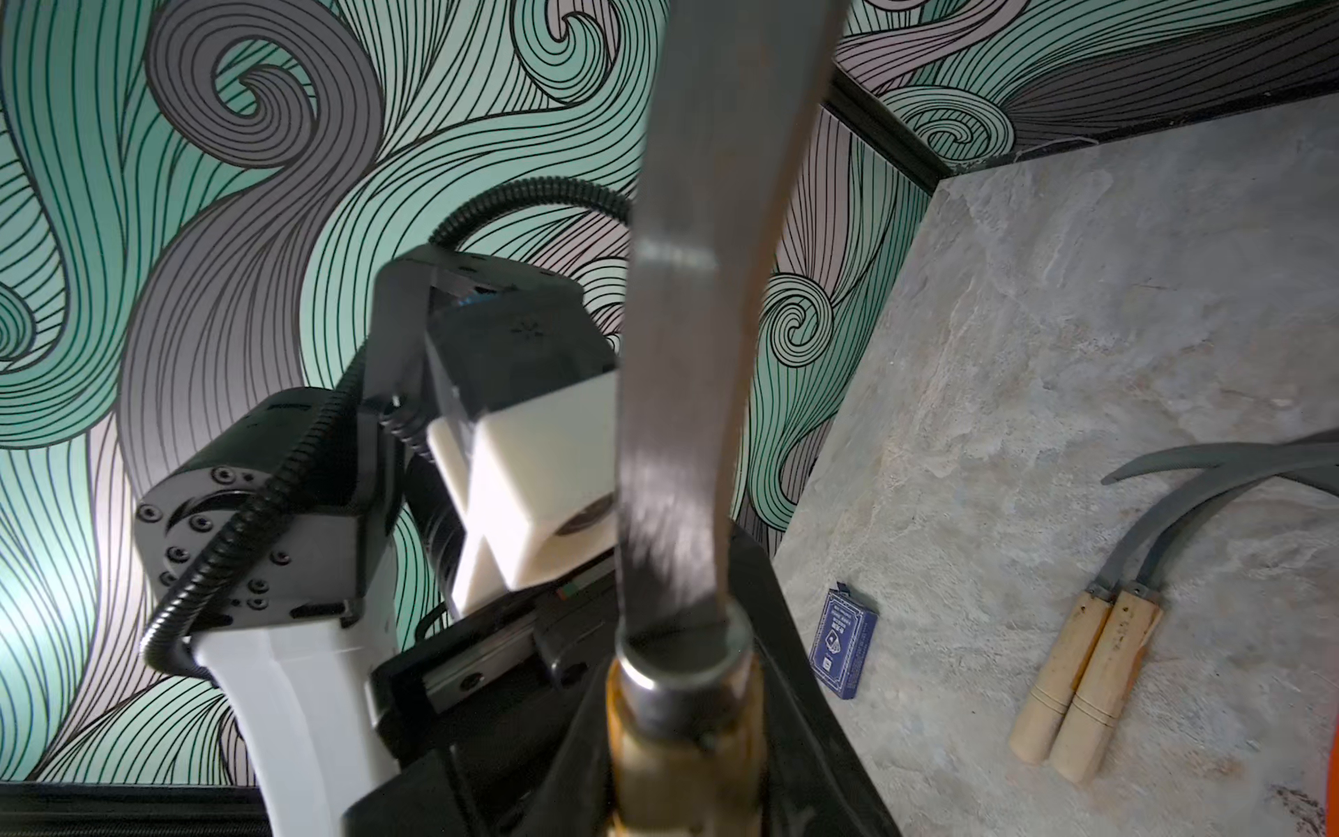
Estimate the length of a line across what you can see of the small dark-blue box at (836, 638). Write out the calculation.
Real size ≈ 5.7 cm
Edges: (817, 633), (868, 648)
Apparent size = √((868 − 817)² + (648 − 633)²) = 53 px
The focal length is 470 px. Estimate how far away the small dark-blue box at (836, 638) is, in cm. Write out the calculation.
Depth = focal length × real size / apparent size = 470 × 5.7 / 53 = 50.5 cm
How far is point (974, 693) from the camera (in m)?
0.412
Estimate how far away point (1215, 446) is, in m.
0.329
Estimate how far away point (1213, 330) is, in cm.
35.1
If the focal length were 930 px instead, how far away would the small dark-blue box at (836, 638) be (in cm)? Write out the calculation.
Depth = focal length × real size / apparent size = 930 × 5.7 / 53 = 100.0 cm
